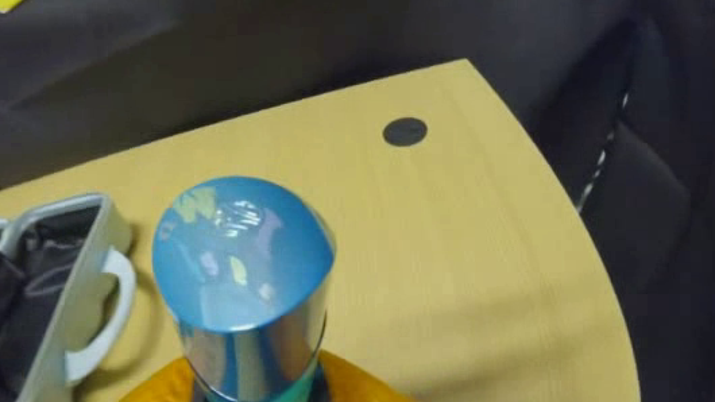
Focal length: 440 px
The camera is separated from the point at [310, 39] by 630 millimeters.
From the lens, the point at [309, 91] is about 699 millimeters away.
From the camera's viewpoint, the closer of the point at [99, 143] and the point at [363, 301] is the point at [363, 301].
The estimated depth of the point at [134, 15] from the camera is 544 millimeters.
Between the point at [363, 301] and the point at [310, 39], the distance is 454 millimeters.
